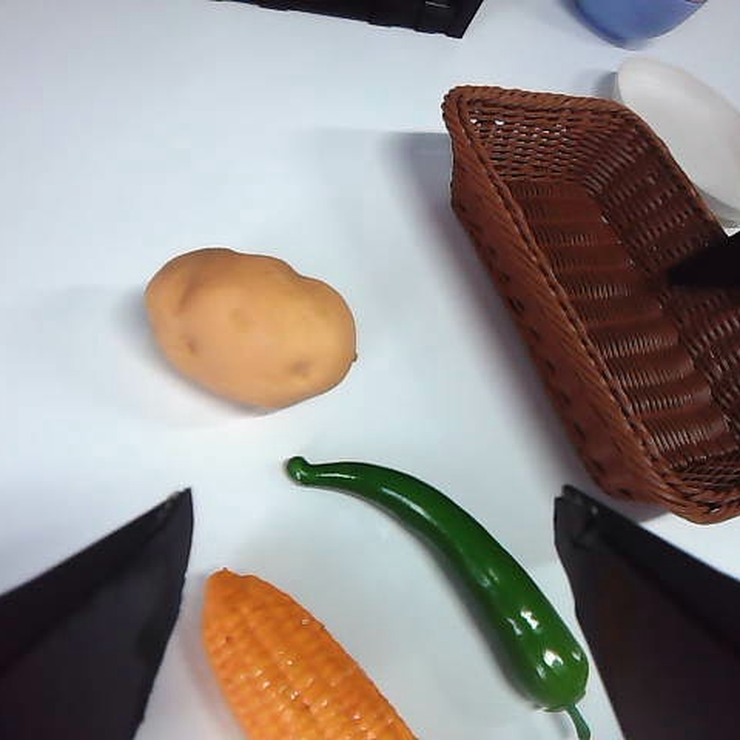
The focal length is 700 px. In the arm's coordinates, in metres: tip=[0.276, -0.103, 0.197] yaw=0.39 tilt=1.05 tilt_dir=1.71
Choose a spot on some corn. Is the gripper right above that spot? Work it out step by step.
Corn: at (295, 671)
Where the gripper would land: (218, 677)
Error right in the image ≈ 0.022 m
Error up in the image ≈ 0.001 m
Image right, in the arm's axes = (cos(yaw), sin(yaw)) = (cos(0.39), sin(0.39)) = (0.925, 0.380)
Image up, in the arm's axes = (-sin(yaw), cos(yaw)) = (-0.380, 0.925)
Move = error right × image right + error up × image up = 0.022 × (0.925, 0.380) + 0.001 × (-0.380, 0.925) = (0.020, 0.009) m
New position = tip + move = (0.276, -0.103) + (0.020, 0.009) = (0.296, -0.094) m
Distance to move = √(0.020² + 0.009²) = 0.022 m
Lined up (within 0.02 m)? 0.022 ≥ 0.02, so no
